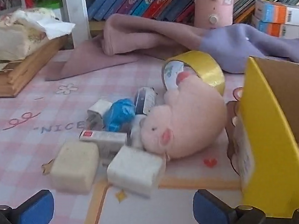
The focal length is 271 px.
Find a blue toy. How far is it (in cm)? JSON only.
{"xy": [117, 112], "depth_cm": 33.7}
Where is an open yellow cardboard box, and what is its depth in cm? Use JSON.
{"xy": [268, 135], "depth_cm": 20.1}
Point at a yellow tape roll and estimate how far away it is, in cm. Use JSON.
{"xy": [198, 69], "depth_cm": 33.2}
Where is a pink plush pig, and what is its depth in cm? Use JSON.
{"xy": [185, 120], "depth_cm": 28.8}
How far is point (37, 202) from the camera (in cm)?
11.0
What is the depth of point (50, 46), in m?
0.582
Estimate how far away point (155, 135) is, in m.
0.294
